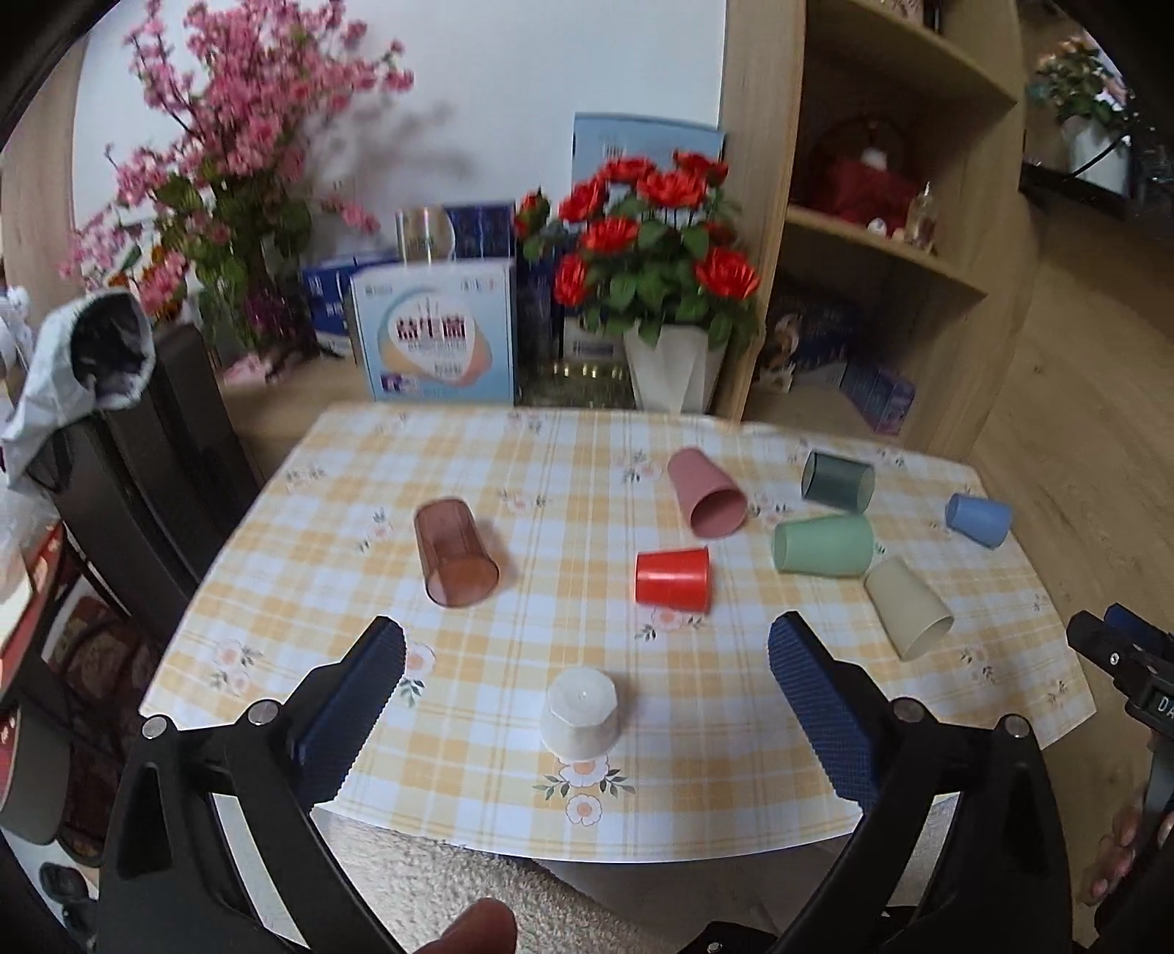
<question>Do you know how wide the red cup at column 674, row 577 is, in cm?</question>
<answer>~6.6 cm</answer>
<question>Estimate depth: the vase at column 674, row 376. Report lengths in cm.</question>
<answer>~64.1 cm</answer>
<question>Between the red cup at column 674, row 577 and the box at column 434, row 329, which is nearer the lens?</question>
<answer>the red cup</answer>
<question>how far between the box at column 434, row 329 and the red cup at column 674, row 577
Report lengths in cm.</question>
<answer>~55.1 cm</answer>
